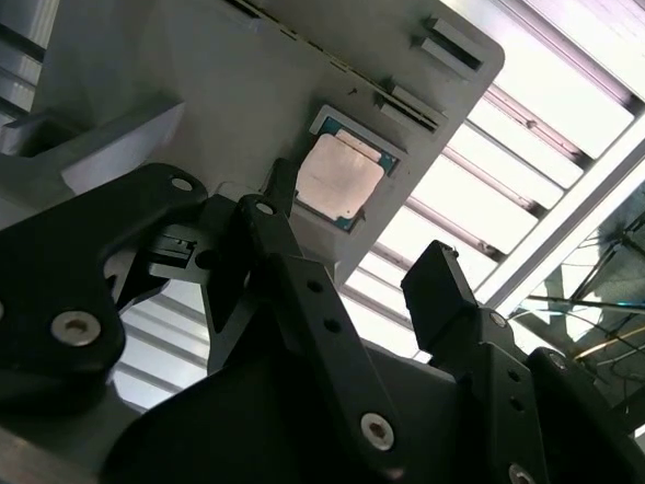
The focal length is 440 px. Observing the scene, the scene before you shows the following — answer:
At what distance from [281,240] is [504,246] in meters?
0.229

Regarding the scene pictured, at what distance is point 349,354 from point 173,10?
22.2cm

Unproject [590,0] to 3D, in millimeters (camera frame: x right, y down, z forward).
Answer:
(142, -128, 224)

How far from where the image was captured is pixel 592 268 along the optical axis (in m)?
1.229

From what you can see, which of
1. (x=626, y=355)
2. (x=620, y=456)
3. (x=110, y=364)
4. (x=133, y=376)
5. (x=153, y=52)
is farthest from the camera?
(x=626, y=355)

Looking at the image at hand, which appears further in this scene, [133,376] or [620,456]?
[133,376]

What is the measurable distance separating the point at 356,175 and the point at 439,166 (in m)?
0.057

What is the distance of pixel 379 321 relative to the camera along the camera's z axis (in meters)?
0.325

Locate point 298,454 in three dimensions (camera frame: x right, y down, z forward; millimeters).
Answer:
(-4, 32, 66)

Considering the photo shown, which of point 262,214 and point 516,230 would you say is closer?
point 262,214

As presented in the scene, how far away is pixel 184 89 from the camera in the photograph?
244 mm

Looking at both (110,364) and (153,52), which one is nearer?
(110,364)

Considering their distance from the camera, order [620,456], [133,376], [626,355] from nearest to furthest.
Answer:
1. [620,456]
2. [133,376]
3. [626,355]

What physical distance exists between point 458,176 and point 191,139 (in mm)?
164

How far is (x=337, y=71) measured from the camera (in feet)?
0.779

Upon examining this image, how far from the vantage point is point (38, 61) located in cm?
24.5

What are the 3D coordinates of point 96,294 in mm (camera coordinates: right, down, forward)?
(-36, 8, 70)

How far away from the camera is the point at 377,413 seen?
0.067 m

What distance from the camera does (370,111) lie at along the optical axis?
246 mm

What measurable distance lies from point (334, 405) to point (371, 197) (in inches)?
8.36

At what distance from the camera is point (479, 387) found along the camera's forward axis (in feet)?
0.290

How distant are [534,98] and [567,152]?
0.142ft

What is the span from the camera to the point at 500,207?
27.9cm
